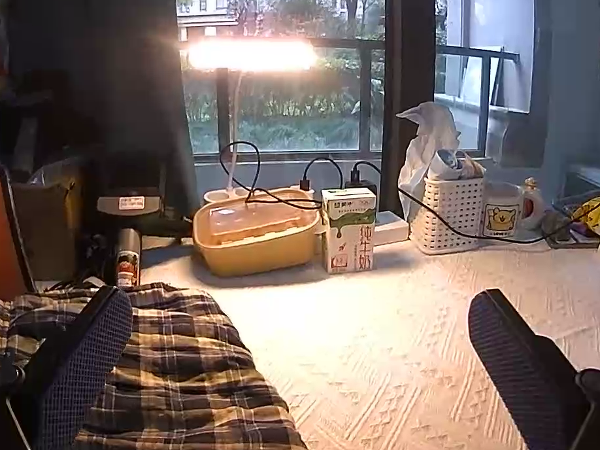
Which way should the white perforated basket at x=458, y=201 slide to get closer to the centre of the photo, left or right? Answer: left
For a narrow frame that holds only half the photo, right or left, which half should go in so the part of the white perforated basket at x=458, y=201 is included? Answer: right
